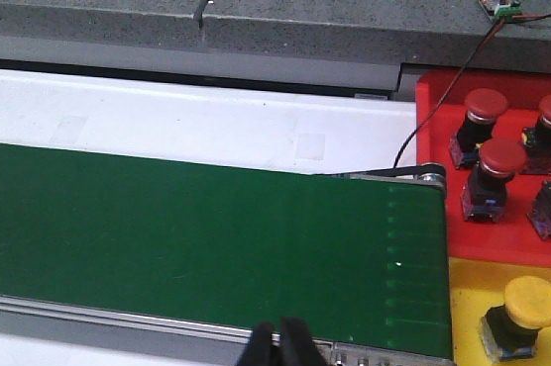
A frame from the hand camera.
> If you stood in front of the camera, facing it, which way, right or left, would you turn your head to look straight at the red button at pixel (486, 103)?
left
> Would a rule saying the gripper must be to the right of the yellow button at pixel (533, 302), in the camera's view, be satisfied?
no
> Suppose the lens faces south horizontally: is the red button at pixel (486, 103) more to the east or west of the image centre?
west
